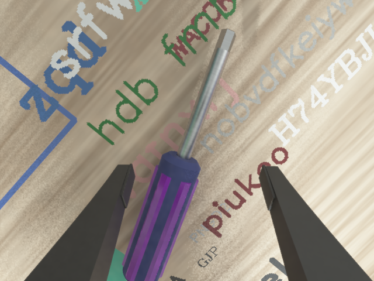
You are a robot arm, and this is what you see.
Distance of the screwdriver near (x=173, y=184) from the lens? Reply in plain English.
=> Depth: 11.3 centimetres.
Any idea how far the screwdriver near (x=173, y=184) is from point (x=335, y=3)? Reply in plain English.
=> 13.9 centimetres or so.
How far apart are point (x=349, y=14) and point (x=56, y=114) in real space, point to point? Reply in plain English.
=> Best guess: 17.9 centimetres.
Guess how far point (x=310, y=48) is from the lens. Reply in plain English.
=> I'd estimate 13.1 centimetres.
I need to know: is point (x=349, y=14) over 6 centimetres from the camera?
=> yes
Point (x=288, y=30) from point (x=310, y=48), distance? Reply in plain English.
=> It comes to 1.8 centimetres.
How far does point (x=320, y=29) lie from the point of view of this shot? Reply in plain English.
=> It's 12.9 centimetres away.
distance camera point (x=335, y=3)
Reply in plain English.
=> About 12.7 centimetres from the camera.
